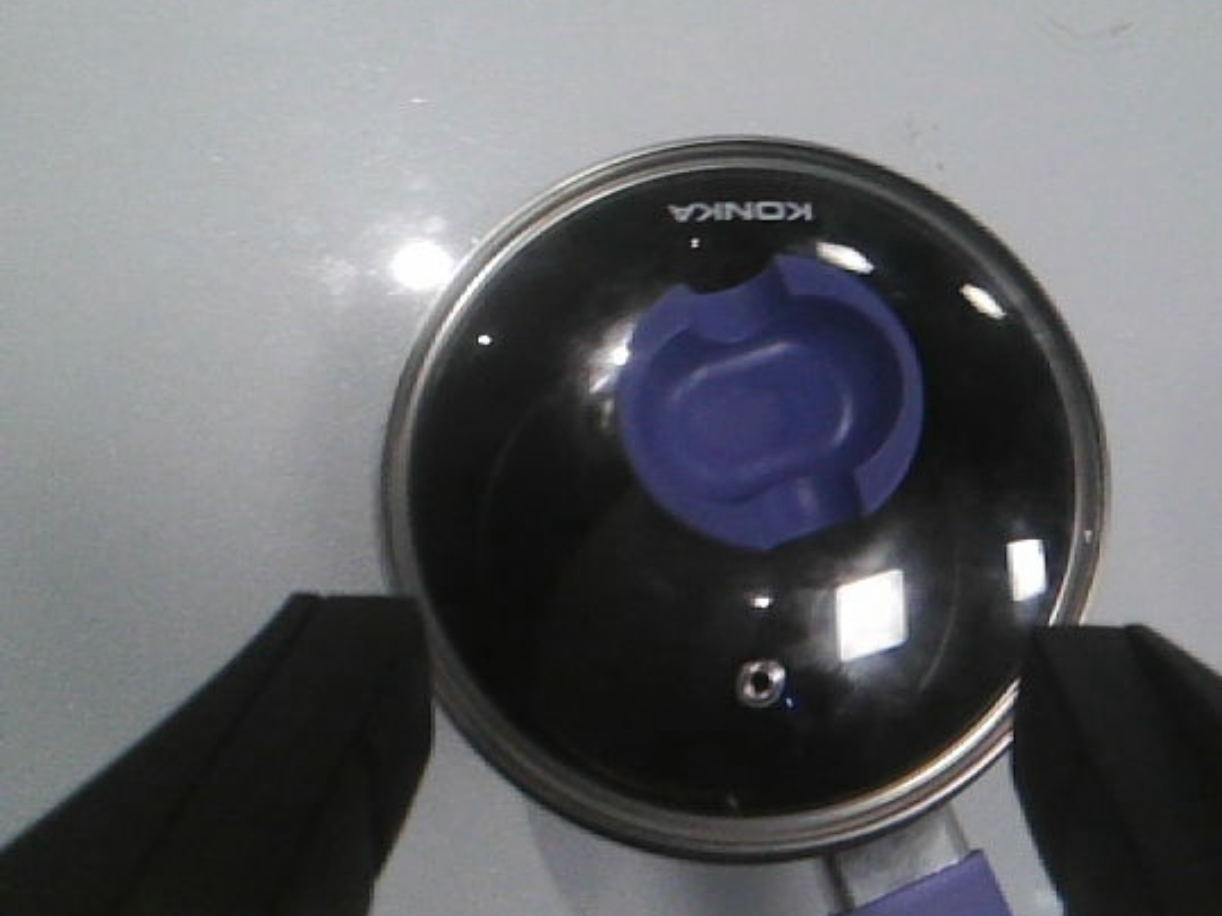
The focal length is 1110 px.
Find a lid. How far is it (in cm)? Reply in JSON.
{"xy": [742, 477], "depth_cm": 21.2}
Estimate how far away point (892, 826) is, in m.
0.238
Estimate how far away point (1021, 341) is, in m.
0.274
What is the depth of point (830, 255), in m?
0.278
